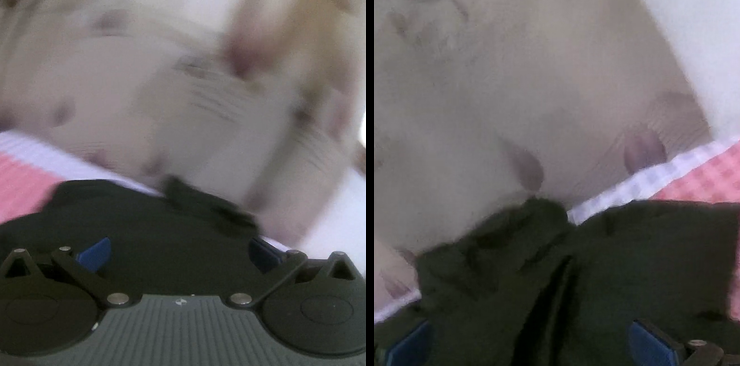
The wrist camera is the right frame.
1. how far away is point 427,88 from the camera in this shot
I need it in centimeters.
about 38.5 centimeters
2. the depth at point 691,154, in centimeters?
about 39.2 centimeters
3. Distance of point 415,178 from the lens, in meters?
about 0.440 meters
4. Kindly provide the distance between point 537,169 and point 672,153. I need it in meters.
about 0.164 meters
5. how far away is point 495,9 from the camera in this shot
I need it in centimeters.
about 32.5 centimeters
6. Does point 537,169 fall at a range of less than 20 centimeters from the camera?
nope
